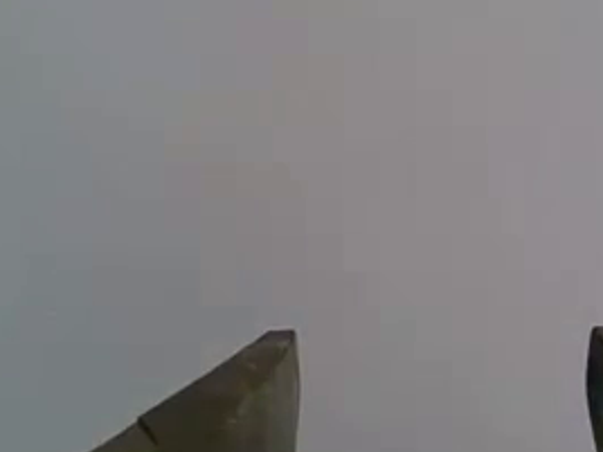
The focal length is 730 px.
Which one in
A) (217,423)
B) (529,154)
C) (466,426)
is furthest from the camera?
(529,154)

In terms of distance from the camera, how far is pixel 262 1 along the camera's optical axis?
0.871ft

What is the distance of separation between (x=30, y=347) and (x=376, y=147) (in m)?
0.12

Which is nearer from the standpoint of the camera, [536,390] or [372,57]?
[536,390]

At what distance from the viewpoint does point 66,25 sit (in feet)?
0.89

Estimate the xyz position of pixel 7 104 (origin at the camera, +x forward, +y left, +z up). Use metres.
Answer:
(0.263, 0.099, 0.041)

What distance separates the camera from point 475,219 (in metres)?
0.22

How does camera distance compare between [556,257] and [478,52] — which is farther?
[478,52]

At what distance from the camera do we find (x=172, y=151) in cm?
24.7

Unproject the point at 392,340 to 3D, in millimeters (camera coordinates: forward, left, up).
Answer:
(214, -27, -34)

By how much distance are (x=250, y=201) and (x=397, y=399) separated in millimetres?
78

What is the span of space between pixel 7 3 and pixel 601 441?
258mm

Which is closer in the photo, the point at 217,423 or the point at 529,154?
the point at 217,423

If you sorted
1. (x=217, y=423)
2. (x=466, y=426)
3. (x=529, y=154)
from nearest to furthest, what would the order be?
(x=217, y=423) → (x=466, y=426) → (x=529, y=154)

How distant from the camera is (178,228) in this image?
237mm

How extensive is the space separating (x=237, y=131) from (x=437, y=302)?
8.7 cm

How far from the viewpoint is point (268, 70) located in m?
0.25

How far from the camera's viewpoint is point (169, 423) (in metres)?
0.07

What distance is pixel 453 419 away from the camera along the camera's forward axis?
0.668ft

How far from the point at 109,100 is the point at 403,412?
144mm

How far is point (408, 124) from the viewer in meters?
0.24

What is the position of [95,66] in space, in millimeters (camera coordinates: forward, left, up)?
(264, 70, 55)

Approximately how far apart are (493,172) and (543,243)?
0.03m
